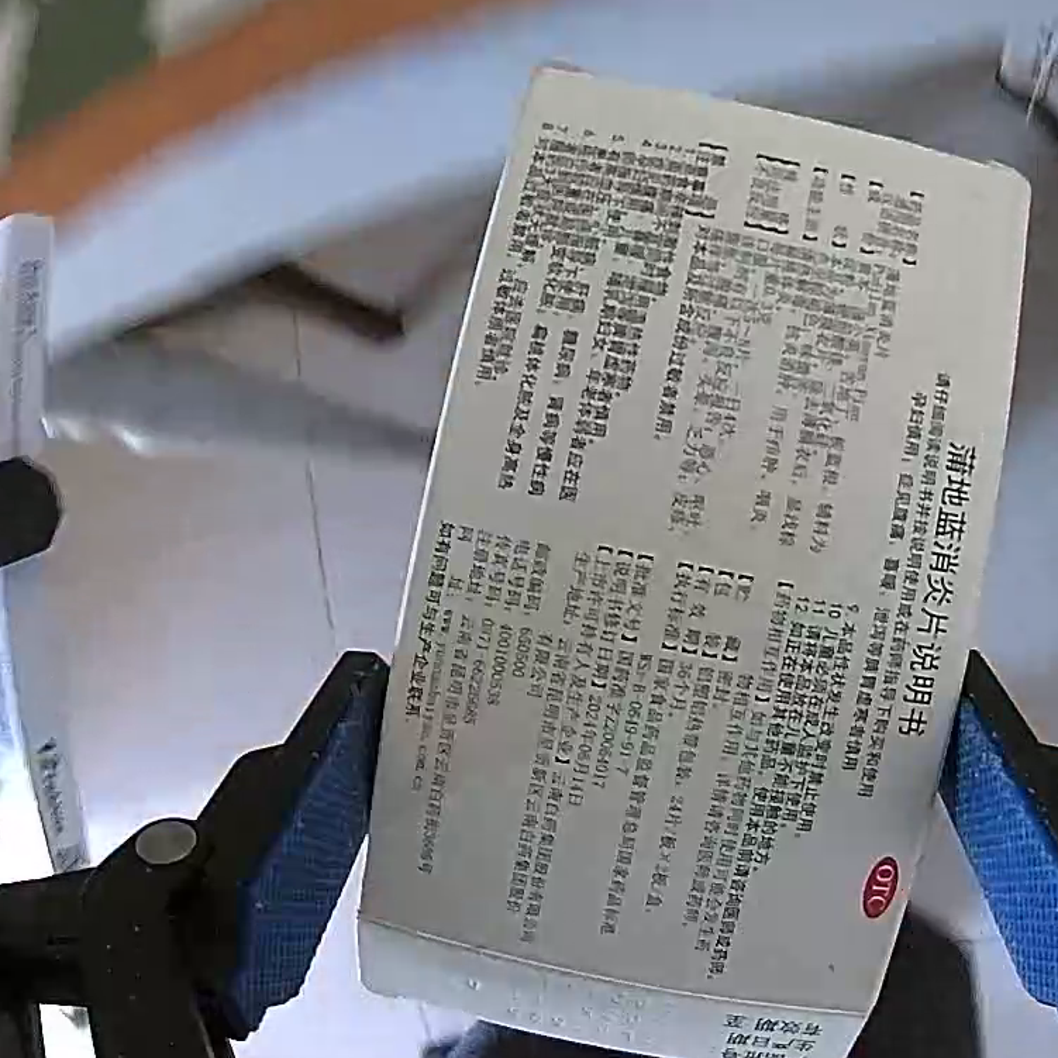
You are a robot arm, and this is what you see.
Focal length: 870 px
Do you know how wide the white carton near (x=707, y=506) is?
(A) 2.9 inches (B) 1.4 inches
A
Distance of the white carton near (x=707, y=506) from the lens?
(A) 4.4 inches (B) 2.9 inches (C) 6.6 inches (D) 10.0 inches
A
